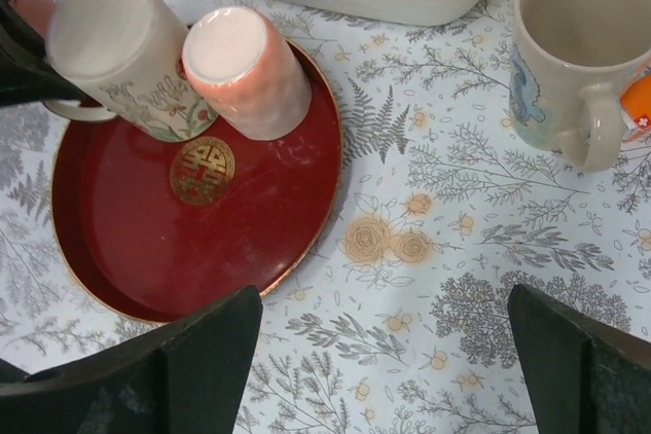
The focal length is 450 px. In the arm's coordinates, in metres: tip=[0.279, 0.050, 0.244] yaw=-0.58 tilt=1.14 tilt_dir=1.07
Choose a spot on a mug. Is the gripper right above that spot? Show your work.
Mug: at (592, 32)
Where the gripper would land: (435, 330)
Error right in the image ~ 0.124 m
Error up in the image ~ 0.201 m
Image right, in the arm's axes = (cos(yaw), sin(yaw)) = (cos(-0.58), sin(-0.58)) = (0.836, -0.548)
Image up, in the arm's axes = (-sin(yaw), cos(yaw)) = (0.548, 0.836)
Move = error right * image right + error up * image up = 0.124 * (0.836, -0.548) + 0.201 * (0.548, 0.836) = (0.214, 0.100) m
Target = tip + move = (0.279, 0.050) + (0.214, 0.100) = (0.493, 0.150) m
Length of the move = sqrt(0.214**2 + 0.100**2) = 0.236 m
Lined up (within 0.02 m)? 0.236 >= 0.02, so no
